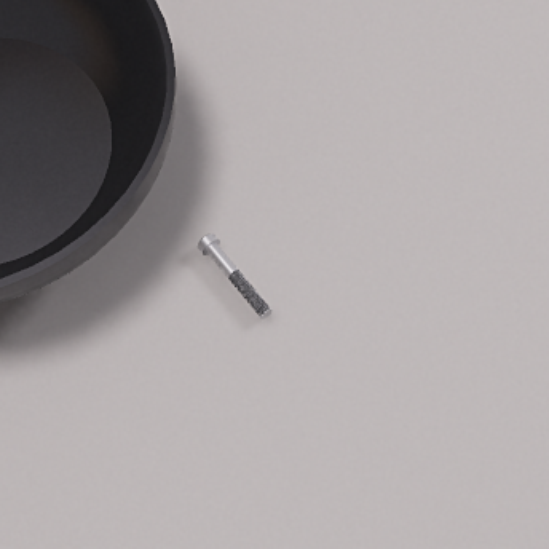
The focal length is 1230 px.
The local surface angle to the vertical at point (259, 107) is 90°.
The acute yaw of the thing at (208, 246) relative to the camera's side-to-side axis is 53°.
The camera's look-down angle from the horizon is 67°.
